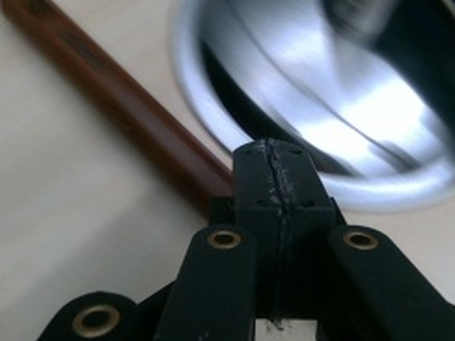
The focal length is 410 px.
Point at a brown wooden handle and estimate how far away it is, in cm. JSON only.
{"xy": [194, 170], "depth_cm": 14.1}
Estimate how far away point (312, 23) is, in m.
0.179
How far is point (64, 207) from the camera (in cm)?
13.9
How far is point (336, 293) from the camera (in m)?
0.068
